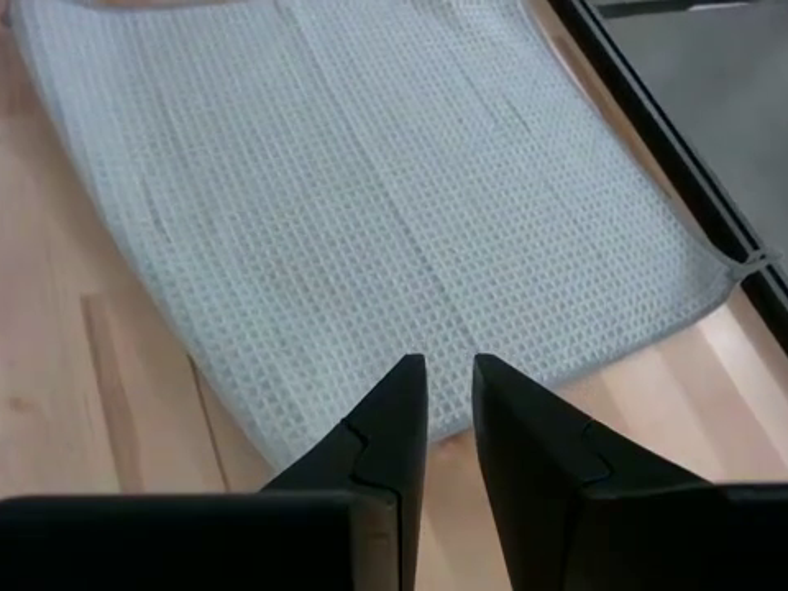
Would the gripper still be short of the black frame rail at (708, 196) after advancing 700 millimeters in the direction it points? True or false?
Answer: false
Before grasping the black frame rail at (708, 196), should you move the gripper right? True or false?
Answer: true
